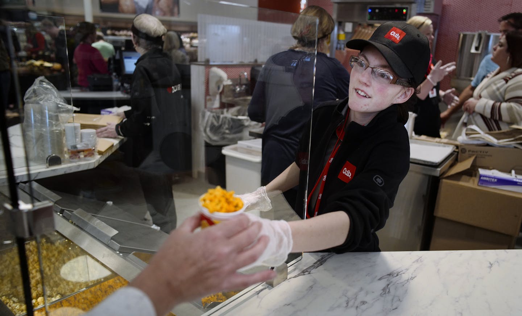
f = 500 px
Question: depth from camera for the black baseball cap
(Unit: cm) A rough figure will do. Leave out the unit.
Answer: 105

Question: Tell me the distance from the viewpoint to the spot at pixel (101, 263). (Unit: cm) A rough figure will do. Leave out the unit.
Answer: 94

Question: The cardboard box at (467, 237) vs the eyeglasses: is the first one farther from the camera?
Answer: Yes

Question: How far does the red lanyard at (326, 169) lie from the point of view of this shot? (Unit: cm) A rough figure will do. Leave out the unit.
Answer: 116

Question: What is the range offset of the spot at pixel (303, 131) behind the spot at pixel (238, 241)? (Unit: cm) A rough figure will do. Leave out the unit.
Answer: 40

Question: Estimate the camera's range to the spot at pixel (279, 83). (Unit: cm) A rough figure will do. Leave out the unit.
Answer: 115

